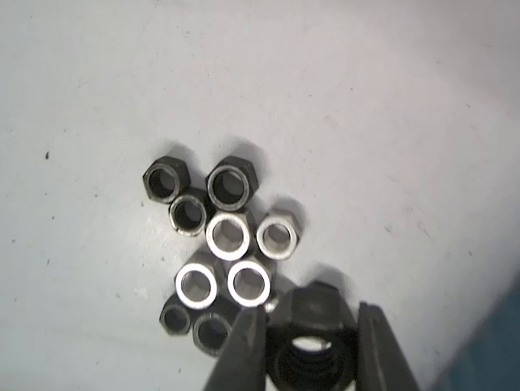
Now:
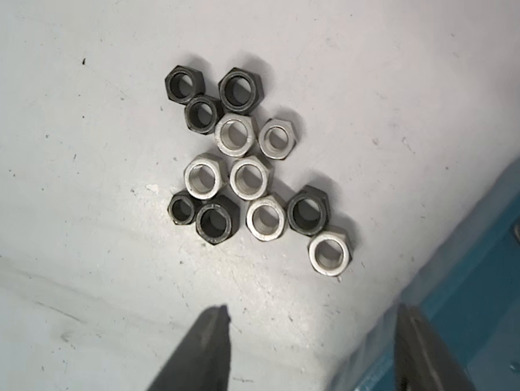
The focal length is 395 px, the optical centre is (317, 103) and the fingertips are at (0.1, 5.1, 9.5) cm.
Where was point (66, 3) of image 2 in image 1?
[17, 88]
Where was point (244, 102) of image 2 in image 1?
[236, 196]
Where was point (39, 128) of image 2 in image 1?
[3, 233]
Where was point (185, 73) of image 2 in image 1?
[166, 168]
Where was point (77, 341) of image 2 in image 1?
out of view
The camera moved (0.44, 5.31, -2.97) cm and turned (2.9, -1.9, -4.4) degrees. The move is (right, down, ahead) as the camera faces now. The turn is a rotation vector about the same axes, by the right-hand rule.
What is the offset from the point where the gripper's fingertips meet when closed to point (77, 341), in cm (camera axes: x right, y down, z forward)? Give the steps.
Match in image 1: out of view, so can't triangulate
Estimated depth ≈ 26.2 cm
Right of the camera ≈ -15.9 cm
Down from the camera ≈ 14.7 cm
Offset = (right, down, depth) - fingertips = (-15.9, 14.7, 26.2) - (0.1, 5.1, 9.5) = (-16.0, 9.6, 16.7) cm
Between the fingers? no
